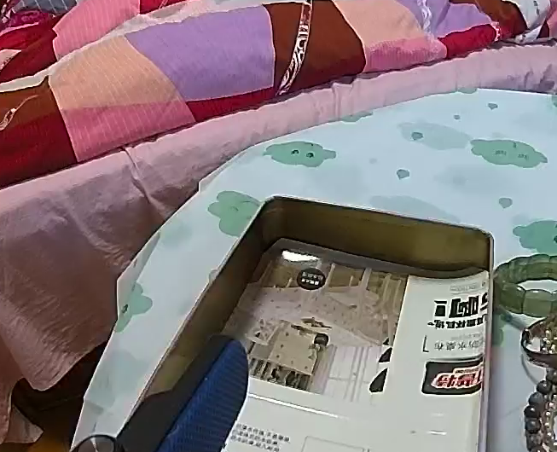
Estimate how far pixel 521,20 lies from the open pink tin box seen at 339,378 in the physical scene. Report lengths in centimetres. Answer in JSON.

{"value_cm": 112.0}

Please report the distance between the lens and the open pink tin box seen at 339,378. Report lengths in centimetres. Answer in JSON.

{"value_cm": 27.9}

From where this photo was taken, how far away is pixel 202,418 (centimetres)? Answer in JSON.

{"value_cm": 9.6}

Camera-to-pixel 54,144 range (centimetres)? Answer in JSON.

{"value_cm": 78.1}

